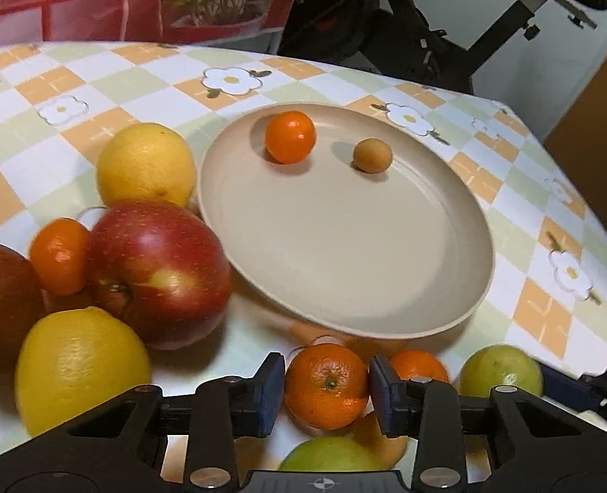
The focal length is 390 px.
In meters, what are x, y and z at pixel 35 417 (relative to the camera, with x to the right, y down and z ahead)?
(-0.091, 0.055, 0.099)

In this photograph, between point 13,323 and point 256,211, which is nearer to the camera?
point 13,323

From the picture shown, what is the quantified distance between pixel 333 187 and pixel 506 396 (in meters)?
0.203

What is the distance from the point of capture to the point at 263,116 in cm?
26.7

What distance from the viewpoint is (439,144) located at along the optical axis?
36.3 cm

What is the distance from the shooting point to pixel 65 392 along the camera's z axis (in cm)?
10.3

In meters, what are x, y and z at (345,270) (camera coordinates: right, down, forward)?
(0.024, 0.014, 0.228)

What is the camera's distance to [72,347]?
0.365 ft

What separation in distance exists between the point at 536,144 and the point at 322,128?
0.355 m

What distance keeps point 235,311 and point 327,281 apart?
55mm

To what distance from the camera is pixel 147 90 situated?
11.81 inches

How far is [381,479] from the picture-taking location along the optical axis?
0.192 feet

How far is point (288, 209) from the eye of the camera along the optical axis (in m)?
0.246

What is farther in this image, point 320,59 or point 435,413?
point 320,59

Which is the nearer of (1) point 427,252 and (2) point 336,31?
(1) point 427,252

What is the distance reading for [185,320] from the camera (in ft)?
0.483

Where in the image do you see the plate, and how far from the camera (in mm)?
[359,251], 240 mm

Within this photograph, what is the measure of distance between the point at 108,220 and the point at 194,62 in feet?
0.878
